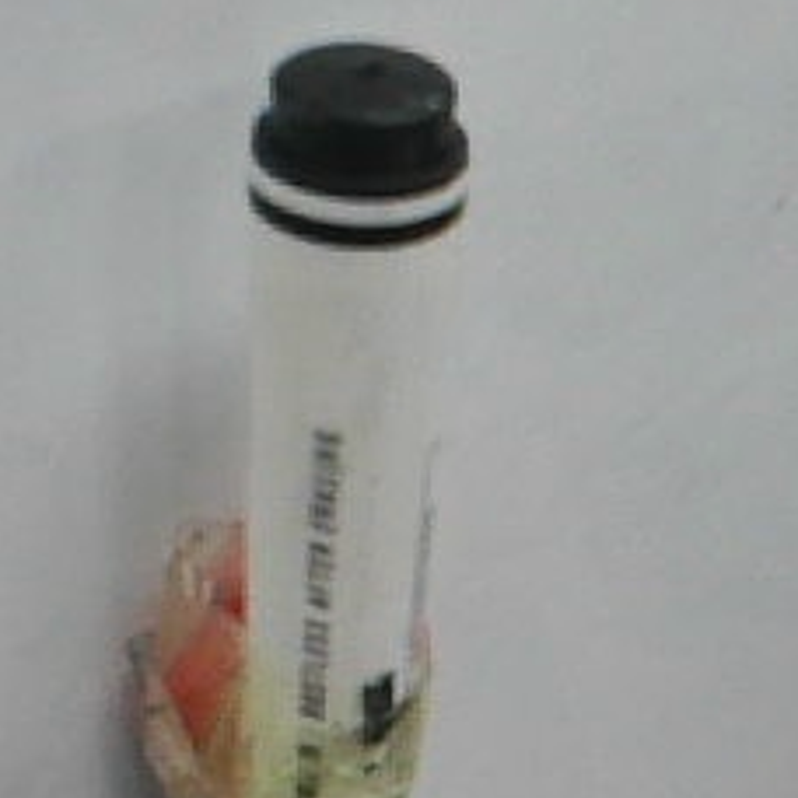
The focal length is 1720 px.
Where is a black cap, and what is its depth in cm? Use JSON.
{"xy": [358, 124], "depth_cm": 11.4}
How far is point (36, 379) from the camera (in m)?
0.142
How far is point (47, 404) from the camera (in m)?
0.144
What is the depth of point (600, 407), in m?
0.179
